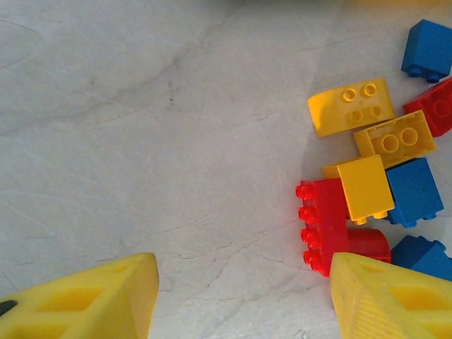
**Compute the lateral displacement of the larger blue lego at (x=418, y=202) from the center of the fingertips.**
right by 12.0 cm

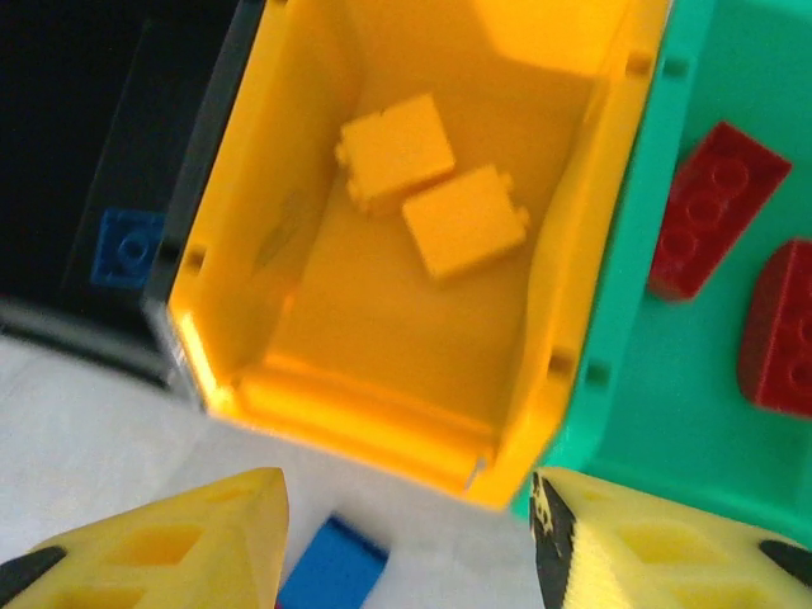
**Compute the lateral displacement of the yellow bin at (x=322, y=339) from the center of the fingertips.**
left by 3.6 cm

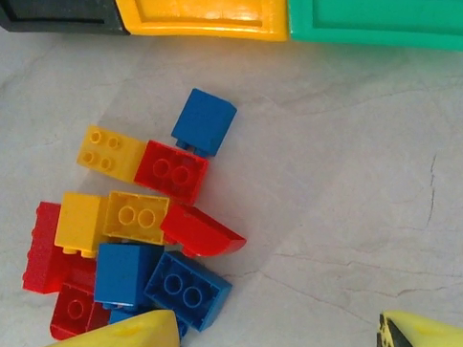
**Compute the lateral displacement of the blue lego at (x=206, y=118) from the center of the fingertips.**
left by 4.8 cm

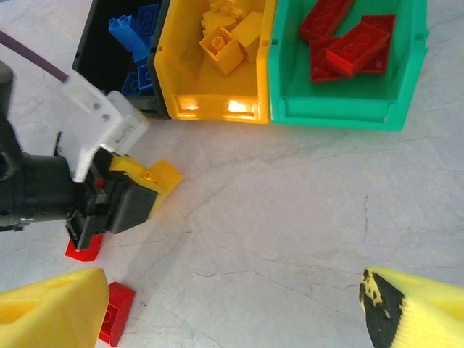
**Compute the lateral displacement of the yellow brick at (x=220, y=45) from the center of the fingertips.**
left by 1.3 cm

